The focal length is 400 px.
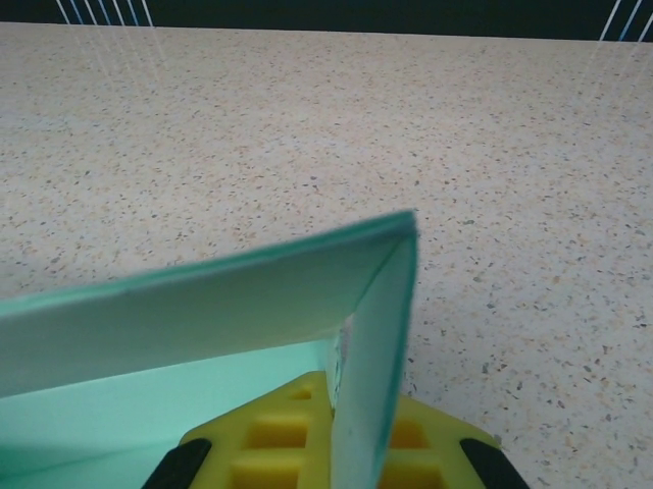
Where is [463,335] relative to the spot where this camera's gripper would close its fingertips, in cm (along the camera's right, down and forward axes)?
(6.7, 0.9, 10.8)

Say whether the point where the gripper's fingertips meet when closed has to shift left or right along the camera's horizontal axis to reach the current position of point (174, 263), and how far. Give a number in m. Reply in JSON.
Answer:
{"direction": "left", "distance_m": 0.092}

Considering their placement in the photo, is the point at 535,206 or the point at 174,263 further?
the point at 535,206

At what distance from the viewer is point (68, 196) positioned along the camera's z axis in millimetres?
279

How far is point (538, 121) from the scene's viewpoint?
12.57 inches

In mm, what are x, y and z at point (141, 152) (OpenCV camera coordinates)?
(-146, -75, 310)

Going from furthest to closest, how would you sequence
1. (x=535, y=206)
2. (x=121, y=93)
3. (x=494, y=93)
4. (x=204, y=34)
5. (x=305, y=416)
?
(x=204, y=34) → (x=121, y=93) → (x=494, y=93) → (x=535, y=206) → (x=305, y=416)

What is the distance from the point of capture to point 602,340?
0.643 feet

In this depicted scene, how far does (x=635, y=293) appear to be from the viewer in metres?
0.21

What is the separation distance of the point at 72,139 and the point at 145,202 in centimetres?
11.5

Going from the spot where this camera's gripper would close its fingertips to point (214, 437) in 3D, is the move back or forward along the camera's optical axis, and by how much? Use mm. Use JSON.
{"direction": "back", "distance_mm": 29}

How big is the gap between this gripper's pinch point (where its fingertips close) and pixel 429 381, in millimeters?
107

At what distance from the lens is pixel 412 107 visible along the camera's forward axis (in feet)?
1.11

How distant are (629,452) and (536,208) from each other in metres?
0.14

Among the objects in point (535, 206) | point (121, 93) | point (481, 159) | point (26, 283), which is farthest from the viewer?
point (121, 93)

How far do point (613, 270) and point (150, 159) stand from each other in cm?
31.7

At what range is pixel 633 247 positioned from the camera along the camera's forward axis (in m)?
0.23

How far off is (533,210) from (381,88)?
181 mm

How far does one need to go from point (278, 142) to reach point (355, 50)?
17.2 centimetres

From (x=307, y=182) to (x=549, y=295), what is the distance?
165 millimetres

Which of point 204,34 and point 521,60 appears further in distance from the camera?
point 204,34

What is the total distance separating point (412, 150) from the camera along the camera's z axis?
0.984 feet

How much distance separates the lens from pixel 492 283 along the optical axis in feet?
0.72

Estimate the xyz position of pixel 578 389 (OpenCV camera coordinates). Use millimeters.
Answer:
(114, 65, 181)

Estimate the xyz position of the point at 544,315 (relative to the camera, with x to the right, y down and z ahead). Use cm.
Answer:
(11.2, 3.5, 20.6)

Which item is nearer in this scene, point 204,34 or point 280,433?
point 280,433

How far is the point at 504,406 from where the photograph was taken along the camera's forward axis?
0.580ft
